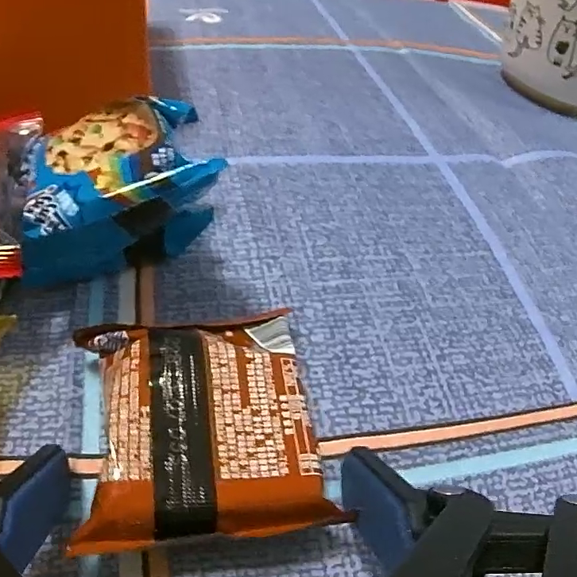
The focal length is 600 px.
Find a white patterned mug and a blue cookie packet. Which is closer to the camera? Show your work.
White patterned mug: at (575, 5), depth ≈ 26.9 cm
Blue cookie packet: at (111, 199), depth ≈ 18.0 cm
Depths: 18.0 < 26.9
Closer: blue cookie packet
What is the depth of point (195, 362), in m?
0.17
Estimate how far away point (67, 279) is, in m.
0.22
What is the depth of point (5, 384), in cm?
19.2
